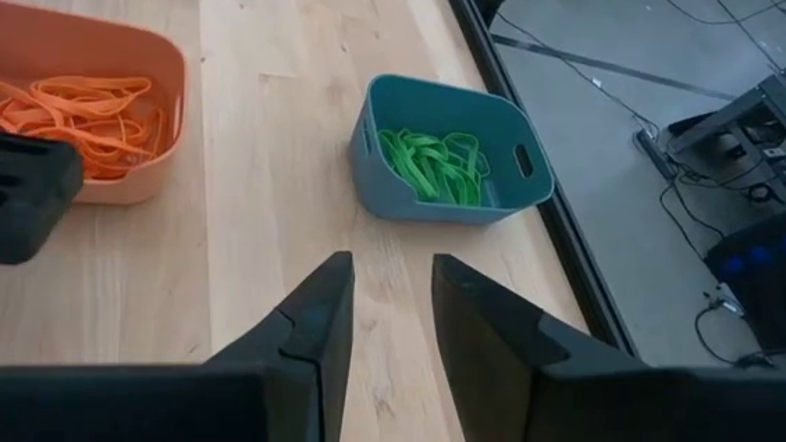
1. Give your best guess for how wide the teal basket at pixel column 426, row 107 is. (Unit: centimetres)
11.1 centimeters.
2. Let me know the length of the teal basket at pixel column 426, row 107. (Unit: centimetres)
15.9 centimeters.
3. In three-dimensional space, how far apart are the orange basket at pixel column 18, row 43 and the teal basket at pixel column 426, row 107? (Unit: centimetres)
28.2 centimeters.
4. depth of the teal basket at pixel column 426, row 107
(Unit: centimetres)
37.8 centimeters.
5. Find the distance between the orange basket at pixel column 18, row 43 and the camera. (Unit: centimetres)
26.4 centimeters.
